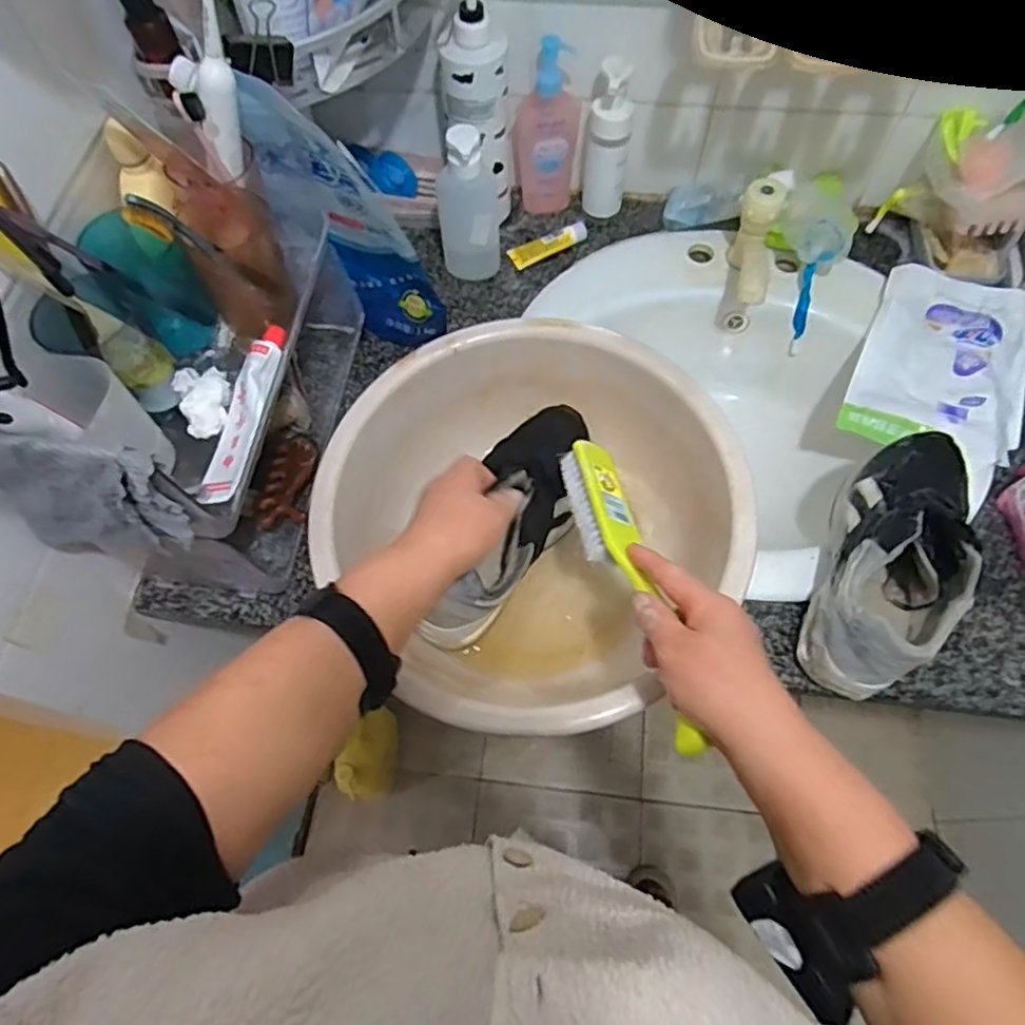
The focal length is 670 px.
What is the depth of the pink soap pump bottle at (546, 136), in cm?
74.5
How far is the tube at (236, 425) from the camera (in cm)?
52.0
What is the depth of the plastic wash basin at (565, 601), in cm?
55.2
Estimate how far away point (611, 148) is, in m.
0.711
